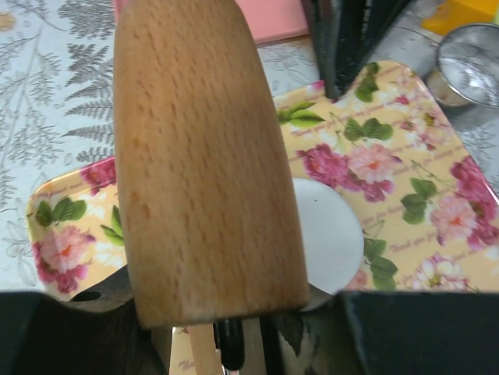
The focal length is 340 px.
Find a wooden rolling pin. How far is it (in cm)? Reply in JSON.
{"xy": [214, 237], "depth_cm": 6.0}
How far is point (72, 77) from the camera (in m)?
0.268
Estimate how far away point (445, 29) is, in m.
0.270
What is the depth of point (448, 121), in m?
0.247
